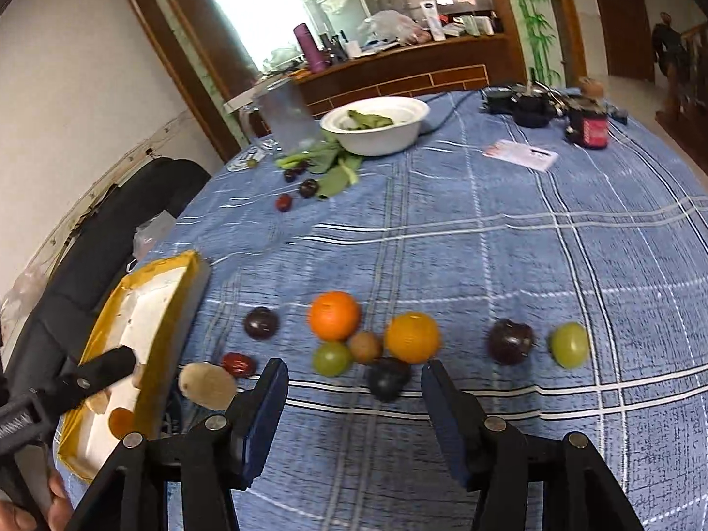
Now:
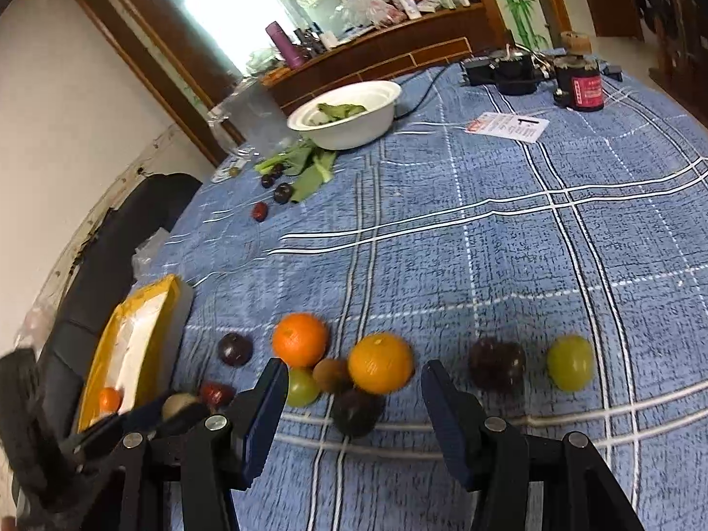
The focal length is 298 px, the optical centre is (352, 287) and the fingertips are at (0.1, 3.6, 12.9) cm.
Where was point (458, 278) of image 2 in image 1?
[475, 275]
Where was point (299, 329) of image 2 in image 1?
[337, 305]
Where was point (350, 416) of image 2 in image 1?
[379, 384]
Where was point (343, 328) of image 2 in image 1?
[372, 309]
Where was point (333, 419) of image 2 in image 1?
[362, 387]
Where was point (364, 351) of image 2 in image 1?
[400, 324]
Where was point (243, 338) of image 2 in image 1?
[270, 313]
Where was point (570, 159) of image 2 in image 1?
[574, 188]
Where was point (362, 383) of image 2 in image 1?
[397, 352]
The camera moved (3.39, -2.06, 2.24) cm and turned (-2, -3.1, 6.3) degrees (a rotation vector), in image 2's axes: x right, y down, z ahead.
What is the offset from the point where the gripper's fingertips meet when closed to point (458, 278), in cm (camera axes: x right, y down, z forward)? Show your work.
In image 1: (475, 275)
Lens distortion: too large to triangulate
Estimated depth ~ 17.8 cm
Right of the camera ~ 6.6 cm
Down from the camera ~ -0.6 cm
Offset = (right, down, depth) - fingertips = (6.6, -0.6, 17.8) - (0.1, 3.6, 12.9) = (6.5, -4.2, 4.9) cm
Between the fingers? no
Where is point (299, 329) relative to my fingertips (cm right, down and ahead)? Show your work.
In image 1: (337, 305)
Lens distortion: small
With the camera's turn undone = (337, 305) rotated by (2, 3.1, -6.3) degrees = (355, 295)
Parallax in x = 355 - 299 = 56 px
Pixels from centre = 355 - 352 = 3 px
Depth = (focal length * move right - pixels from centre * move ahead) / parallax = (298 * 3.39 - 3 * 2.24) / 56 = (1010.22 - 6.72) / 56 = 1003.5 / 56 = 17.9 cm
Right of the camera = (x - centre x) * depth / focal length = (299 - 352) * 17.9 / 298 = -3.2 cm
Down from the camera = (y - centre y) * depth / focal length = (329 - 287) * 17.9 / 298 = 2.5 cm
Offset = (right, down, depth) - fingertips = (-3.2, 2.5, 17.9) - (0.1, 3.6, 12.9) = (-3.3, -1.1, 5.0) cm
Between the fingers? no
